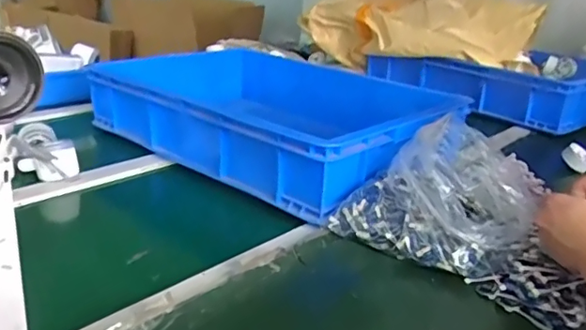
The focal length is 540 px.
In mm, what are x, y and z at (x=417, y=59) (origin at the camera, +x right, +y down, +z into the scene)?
(319, -271, 1388)

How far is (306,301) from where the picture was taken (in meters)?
0.577

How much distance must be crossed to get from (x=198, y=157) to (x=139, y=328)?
0.410m

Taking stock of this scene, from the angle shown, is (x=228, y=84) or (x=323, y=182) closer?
(x=323, y=182)

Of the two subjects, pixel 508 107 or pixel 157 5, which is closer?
pixel 508 107

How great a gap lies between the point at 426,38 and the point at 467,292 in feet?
2.844

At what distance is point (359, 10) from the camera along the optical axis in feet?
4.790

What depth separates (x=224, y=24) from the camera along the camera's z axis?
231.7 centimetres

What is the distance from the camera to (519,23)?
148.0 cm

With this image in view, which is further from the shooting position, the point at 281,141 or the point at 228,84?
the point at 228,84

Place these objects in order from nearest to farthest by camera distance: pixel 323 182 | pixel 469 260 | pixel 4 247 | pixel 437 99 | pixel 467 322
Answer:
pixel 4 247 < pixel 467 322 < pixel 469 260 < pixel 323 182 < pixel 437 99

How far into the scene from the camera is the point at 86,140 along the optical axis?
1.075m

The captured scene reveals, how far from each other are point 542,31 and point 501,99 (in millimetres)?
978

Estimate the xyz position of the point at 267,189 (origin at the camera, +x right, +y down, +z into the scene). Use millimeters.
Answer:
(-37, 35, 771)

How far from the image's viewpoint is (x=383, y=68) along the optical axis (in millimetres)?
1520

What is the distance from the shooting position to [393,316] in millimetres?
564

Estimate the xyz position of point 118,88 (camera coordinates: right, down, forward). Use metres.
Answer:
(-0.310, -0.136, 0.964)

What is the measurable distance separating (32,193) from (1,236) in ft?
1.401

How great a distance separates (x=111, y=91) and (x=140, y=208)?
8.61 inches

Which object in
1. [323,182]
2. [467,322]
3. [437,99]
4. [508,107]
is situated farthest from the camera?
[508,107]

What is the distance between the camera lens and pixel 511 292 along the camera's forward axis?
2.002 ft

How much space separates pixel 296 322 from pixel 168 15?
2.177 meters

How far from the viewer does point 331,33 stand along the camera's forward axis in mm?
1565
